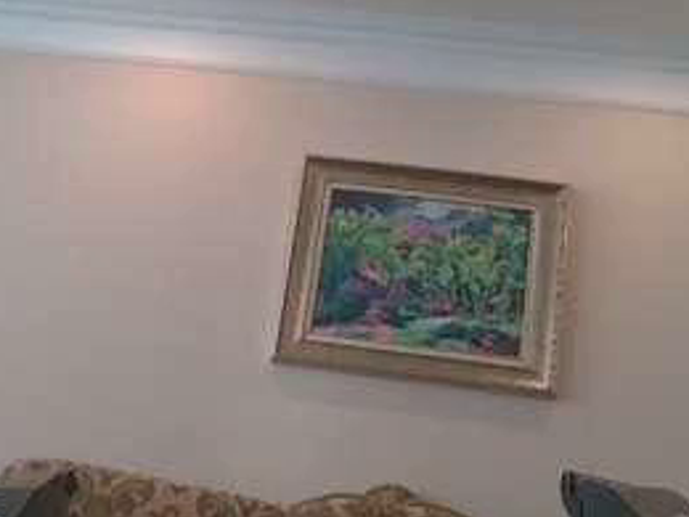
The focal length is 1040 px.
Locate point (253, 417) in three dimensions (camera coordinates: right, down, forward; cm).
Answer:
(-25.6, 44.2, 288.7)

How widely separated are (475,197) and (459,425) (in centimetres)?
68.1

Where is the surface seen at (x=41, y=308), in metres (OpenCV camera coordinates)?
(-0.894, 0.148, 3.011)

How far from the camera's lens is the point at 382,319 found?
2.984 m

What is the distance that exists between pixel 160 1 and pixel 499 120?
115.8 centimetres

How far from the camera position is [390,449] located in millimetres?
2855

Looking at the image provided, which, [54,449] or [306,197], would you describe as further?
[306,197]

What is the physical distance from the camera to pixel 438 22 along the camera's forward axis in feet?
10.843

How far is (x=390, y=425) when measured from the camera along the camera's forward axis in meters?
2.878

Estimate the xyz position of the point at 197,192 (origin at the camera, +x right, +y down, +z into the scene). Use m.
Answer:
(-0.449, -0.202, 3.149)

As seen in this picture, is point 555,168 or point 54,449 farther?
point 555,168

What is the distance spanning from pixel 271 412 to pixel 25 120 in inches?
48.88

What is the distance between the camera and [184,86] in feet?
10.796

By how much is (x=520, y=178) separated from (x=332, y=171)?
1.846ft

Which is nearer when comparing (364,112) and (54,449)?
(54,449)

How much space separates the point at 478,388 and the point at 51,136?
1.524m

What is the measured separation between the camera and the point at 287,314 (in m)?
2.988

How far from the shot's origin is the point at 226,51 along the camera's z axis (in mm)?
3321

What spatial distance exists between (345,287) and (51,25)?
133.4cm

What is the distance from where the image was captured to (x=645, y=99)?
3.243 metres

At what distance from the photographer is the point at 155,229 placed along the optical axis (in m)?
3.103
